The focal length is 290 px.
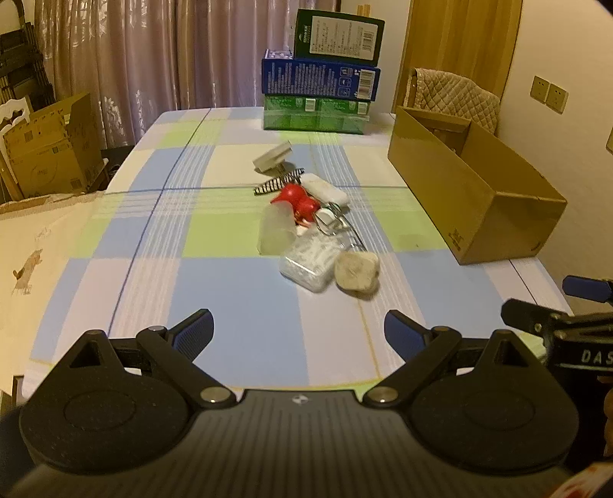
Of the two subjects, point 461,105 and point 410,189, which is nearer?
point 410,189

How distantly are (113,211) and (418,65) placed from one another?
0.951 meters

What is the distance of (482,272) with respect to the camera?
374mm

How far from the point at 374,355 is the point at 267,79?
601 millimetres

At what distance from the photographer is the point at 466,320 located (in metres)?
0.312

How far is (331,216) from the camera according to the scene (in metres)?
0.399

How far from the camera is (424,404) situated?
5.3cm

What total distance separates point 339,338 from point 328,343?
0.52 inches

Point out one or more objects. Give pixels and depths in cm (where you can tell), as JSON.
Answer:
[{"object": "open brown cardboard box", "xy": [471, 199], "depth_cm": 34.1}, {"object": "grey-white block", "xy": [272, 157], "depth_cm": 48.6}, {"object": "striped hair clip", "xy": [280, 182]}, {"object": "checked tablecloth", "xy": [237, 291], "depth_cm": 32.8}, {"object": "red toy", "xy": [296, 200], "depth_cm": 41.5}, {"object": "white bar", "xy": [326, 189], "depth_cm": 45.8}]

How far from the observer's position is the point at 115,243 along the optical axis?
36.6 centimetres

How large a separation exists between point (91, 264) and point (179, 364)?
1.224 feet

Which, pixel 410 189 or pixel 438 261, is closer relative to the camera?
pixel 438 261

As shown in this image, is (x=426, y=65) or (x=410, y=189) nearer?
(x=410, y=189)

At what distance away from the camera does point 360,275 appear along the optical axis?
1.047 ft

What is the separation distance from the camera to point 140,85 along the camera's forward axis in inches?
51.49

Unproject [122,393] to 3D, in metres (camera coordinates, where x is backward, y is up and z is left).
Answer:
(-0.052, -0.036, 0.043)

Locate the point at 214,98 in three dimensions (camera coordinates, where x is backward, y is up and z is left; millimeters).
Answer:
(-1454, 841, 498)

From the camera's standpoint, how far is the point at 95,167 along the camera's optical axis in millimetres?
1069
